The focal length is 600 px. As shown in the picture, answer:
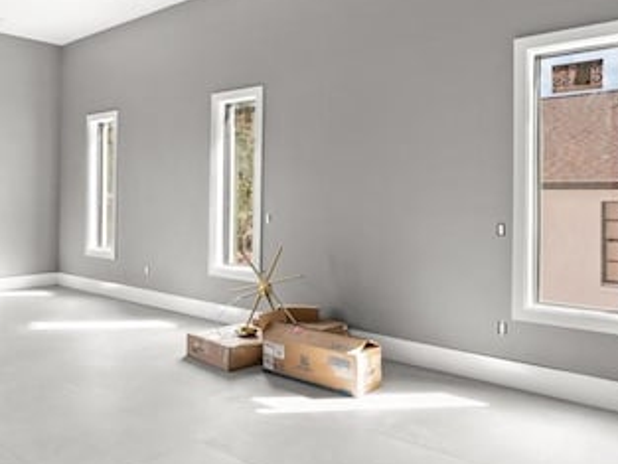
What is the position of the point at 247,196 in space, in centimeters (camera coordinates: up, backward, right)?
(40, -647, -67)

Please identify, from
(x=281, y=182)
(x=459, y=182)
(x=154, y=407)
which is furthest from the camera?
(x=281, y=182)

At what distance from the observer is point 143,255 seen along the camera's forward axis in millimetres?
7458

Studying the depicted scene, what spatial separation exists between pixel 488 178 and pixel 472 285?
81 cm

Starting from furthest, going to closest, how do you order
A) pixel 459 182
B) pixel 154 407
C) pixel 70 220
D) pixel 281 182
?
pixel 70 220 > pixel 281 182 > pixel 459 182 > pixel 154 407

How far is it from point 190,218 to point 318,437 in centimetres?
381

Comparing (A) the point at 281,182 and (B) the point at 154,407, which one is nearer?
(B) the point at 154,407

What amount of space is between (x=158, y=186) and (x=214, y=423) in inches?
161

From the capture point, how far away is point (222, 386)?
14.6 feet

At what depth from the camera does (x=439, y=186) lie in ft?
15.6

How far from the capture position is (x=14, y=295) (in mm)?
7919

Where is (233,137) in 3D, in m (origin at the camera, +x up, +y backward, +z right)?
(1.06, -6.57, -0.84)

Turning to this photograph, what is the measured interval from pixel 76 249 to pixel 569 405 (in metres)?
6.77

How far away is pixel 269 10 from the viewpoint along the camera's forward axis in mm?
5862

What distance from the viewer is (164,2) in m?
6.85

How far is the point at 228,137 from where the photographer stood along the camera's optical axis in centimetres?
659

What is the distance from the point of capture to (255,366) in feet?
16.3

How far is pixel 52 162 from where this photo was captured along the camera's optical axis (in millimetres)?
8767

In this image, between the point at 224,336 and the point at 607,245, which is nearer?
the point at 607,245

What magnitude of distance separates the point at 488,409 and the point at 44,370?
3271 millimetres

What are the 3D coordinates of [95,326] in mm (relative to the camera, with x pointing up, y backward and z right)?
(-958, -6199, -2199)

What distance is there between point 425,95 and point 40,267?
643 centimetres

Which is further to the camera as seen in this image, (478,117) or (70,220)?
(70,220)
